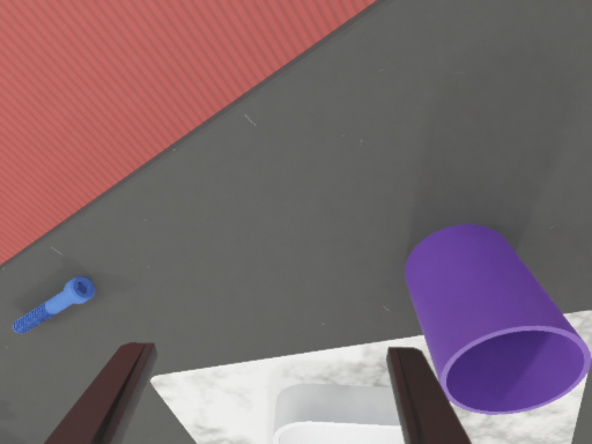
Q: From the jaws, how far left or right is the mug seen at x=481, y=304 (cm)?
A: Right by 9.8cm
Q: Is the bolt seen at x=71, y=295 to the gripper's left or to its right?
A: Left
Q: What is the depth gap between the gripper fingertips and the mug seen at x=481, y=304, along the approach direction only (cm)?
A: About 7.6cm
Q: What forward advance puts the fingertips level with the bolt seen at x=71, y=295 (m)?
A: About 0.128m
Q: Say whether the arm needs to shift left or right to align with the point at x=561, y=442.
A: Right
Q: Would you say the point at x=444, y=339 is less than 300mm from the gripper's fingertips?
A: Yes
